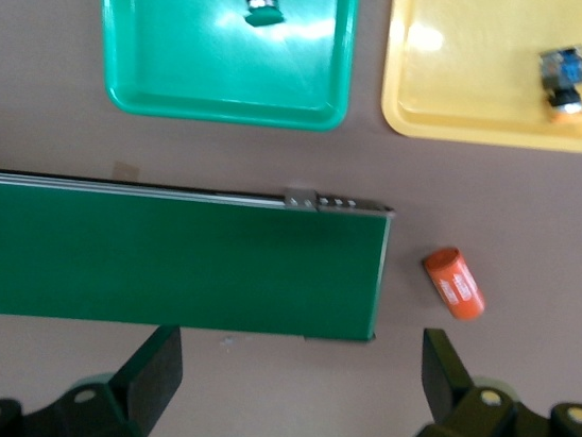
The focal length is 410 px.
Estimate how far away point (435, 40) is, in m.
0.44
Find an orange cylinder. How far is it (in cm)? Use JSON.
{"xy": [447, 269], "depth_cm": 47.9}
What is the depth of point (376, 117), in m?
0.47
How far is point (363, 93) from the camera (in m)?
0.46
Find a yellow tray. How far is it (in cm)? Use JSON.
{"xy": [486, 0], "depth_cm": 43.3}
